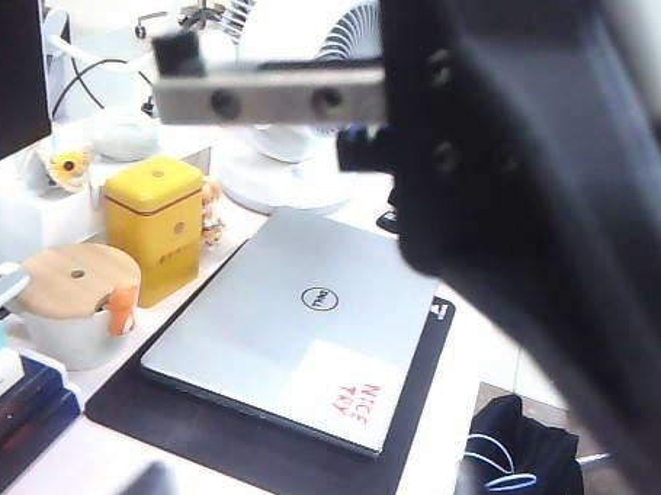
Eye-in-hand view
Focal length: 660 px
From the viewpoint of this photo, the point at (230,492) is 534 millimetres away.
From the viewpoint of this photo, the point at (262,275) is 744 millimetres away.
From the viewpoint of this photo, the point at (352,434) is 572 millimetres away.
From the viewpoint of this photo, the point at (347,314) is 704 millimetres away.
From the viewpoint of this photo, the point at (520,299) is 88 millimetres away.
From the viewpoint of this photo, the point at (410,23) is 90 millimetres away.
